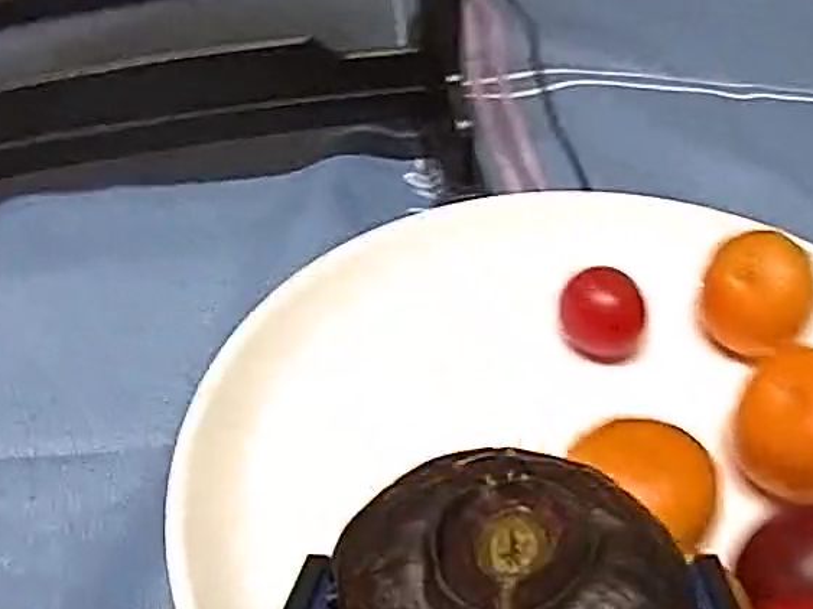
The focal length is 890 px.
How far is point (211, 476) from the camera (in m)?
0.22
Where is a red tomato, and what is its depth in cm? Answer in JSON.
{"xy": [605, 313], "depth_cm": 28.5}
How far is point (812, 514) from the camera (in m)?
0.21
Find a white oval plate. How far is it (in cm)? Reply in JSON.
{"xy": [413, 345], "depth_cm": 28.7}
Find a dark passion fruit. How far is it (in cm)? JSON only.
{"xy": [509, 593], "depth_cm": 10.5}
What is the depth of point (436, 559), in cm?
10.6
